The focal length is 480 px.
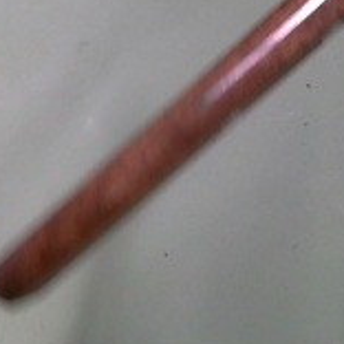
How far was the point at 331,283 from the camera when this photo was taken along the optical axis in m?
0.188

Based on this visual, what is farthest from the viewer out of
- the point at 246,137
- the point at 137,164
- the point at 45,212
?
the point at 246,137

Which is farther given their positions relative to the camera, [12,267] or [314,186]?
[314,186]

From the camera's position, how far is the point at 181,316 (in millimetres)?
178

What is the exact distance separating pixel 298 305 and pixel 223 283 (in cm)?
2.9

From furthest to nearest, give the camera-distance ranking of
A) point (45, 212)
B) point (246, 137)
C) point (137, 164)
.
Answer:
point (246, 137) → point (45, 212) → point (137, 164)

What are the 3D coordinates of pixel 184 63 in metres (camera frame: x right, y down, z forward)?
(0.005, -0.050, 0.216)

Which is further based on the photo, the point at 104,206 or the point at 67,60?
the point at 67,60

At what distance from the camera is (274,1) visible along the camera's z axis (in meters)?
0.234

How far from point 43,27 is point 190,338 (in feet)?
0.481

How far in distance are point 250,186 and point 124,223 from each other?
5.4cm

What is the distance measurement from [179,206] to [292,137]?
2.31 inches

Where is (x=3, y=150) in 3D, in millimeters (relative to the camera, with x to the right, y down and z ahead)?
(-68, -9, 191)

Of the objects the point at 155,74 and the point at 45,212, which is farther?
the point at 155,74

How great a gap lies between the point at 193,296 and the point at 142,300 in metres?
0.019

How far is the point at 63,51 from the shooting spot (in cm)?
21.0

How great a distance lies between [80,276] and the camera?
0.179m

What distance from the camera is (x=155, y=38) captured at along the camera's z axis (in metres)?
0.218

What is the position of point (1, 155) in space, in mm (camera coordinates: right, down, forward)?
(-69, -7, 191)

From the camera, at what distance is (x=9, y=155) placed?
191 millimetres

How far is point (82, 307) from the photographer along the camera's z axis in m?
0.175

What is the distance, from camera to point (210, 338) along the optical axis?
176 mm

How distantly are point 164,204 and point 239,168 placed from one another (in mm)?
35
